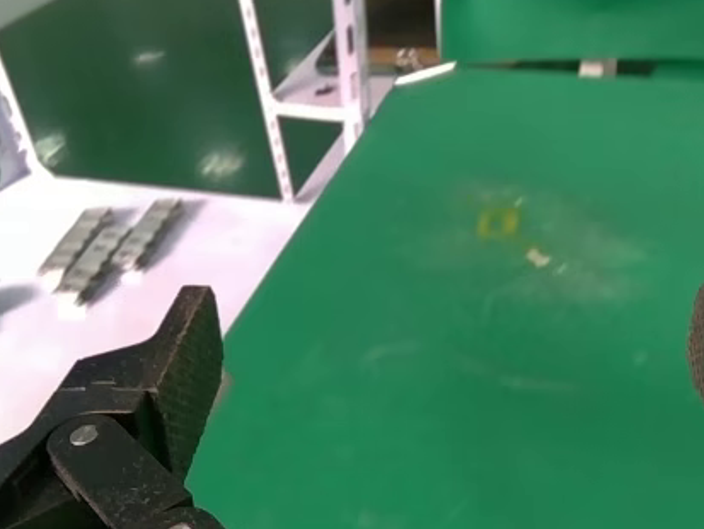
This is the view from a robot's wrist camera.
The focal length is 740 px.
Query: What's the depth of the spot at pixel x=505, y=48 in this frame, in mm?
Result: 1438 millimetres
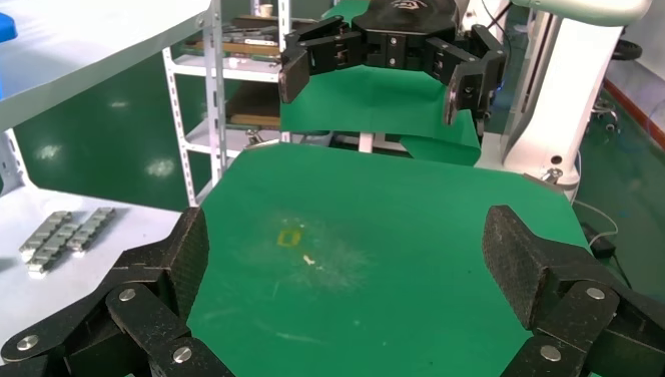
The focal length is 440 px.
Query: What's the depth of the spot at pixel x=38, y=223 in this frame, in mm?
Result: 816 millimetres
